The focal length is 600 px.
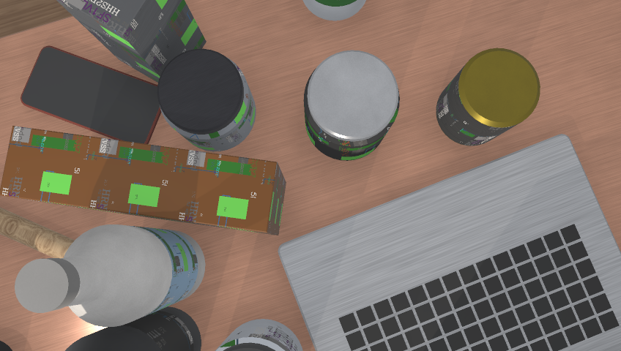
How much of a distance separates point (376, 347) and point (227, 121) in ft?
0.896

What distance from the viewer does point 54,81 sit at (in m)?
0.651

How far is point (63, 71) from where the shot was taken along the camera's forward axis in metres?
0.652

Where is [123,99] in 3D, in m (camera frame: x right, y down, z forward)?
(-0.201, -0.082, 0.648)

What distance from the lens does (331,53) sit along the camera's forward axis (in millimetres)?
661

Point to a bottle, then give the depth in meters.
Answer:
(114, 275), 0.406 meters

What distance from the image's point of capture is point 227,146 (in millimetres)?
628

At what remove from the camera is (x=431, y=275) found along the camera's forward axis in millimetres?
622

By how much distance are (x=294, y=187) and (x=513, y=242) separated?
235 mm

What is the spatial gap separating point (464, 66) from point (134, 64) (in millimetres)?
330

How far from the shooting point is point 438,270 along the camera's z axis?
62.2 cm

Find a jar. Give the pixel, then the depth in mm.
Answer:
(350,104), 533 mm

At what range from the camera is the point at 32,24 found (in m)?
1.489

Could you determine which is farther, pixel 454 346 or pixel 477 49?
pixel 477 49

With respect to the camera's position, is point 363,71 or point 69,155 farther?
point 363,71

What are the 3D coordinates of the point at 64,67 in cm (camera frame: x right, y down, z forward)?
(-26.6, -11.7, 65.2)

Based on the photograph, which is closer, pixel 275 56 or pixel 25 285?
pixel 25 285

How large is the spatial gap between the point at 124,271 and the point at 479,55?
0.356 metres

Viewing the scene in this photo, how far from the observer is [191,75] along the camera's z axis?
1.821 ft
